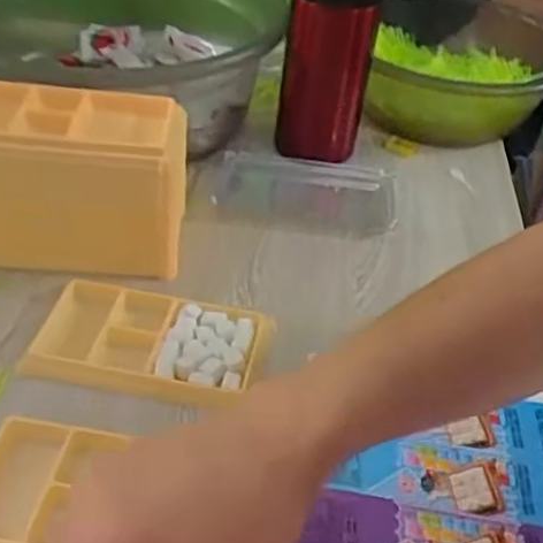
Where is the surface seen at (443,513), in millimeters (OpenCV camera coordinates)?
(86, 121, 340)

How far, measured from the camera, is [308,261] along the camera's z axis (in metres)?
0.493

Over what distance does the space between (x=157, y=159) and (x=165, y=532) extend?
239mm

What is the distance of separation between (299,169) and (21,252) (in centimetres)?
23.7

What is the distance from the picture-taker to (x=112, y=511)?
23.4 cm

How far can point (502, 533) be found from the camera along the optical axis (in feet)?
1.101

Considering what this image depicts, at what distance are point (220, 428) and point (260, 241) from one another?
10.04 inches

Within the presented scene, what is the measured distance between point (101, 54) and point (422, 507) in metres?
0.541

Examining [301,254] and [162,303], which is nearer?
[162,303]

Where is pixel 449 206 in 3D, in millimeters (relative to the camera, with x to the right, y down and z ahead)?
(143, -52, 557)

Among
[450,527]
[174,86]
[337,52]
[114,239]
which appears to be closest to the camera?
[450,527]

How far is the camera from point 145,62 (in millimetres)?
676

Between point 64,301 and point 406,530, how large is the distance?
246 mm

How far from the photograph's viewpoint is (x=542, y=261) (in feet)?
1.096

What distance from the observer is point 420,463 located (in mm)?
362

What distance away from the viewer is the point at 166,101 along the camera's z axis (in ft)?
1.506

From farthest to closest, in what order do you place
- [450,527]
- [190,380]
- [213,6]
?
[213,6], [190,380], [450,527]

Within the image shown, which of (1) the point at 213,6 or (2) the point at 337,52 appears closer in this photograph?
(2) the point at 337,52

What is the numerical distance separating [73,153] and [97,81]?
10.1 centimetres

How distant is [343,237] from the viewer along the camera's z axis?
1.697 ft

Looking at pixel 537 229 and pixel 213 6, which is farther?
pixel 213 6

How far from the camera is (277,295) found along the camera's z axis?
0.458 meters

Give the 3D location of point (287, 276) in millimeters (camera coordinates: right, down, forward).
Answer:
(11, 4, 476)
